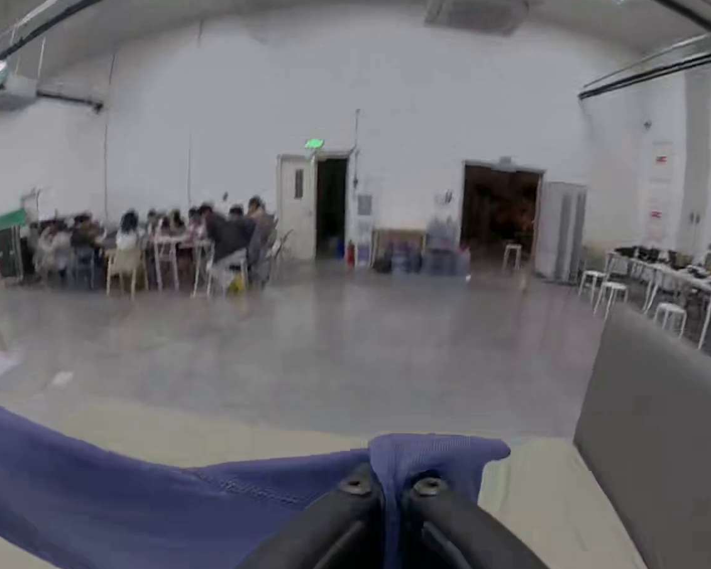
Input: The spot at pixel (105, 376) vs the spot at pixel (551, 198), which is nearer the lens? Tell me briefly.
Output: The spot at pixel (105, 376) is closest.
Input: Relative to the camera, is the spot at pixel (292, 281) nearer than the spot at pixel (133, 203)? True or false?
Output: True
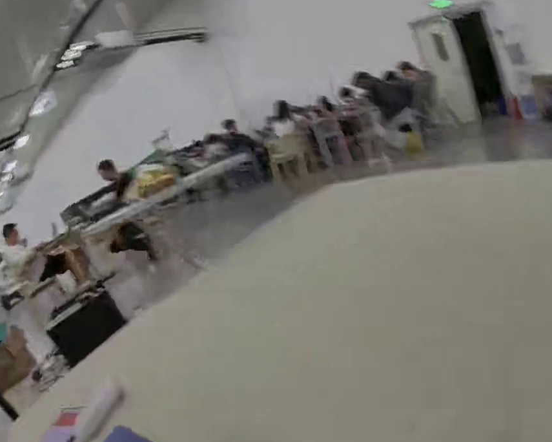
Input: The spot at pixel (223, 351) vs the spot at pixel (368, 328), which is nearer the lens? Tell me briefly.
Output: The spot at pixel (368, 328) is closest.
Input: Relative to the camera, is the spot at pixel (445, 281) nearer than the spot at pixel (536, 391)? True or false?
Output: False
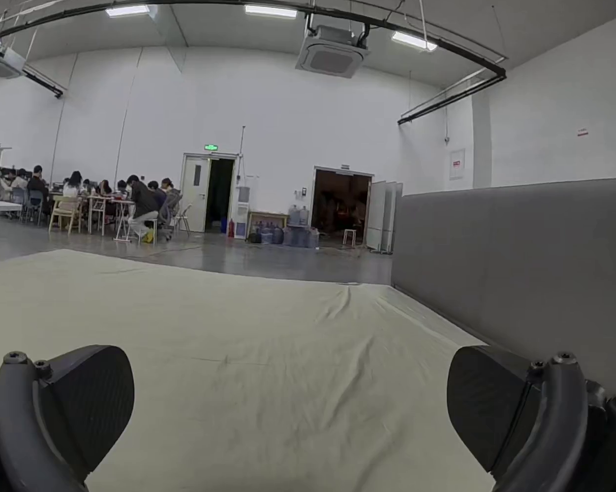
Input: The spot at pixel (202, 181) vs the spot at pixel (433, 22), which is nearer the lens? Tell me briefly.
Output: The spot at pixel (433, 22) is closest.
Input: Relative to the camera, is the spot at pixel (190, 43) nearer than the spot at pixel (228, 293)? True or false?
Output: False
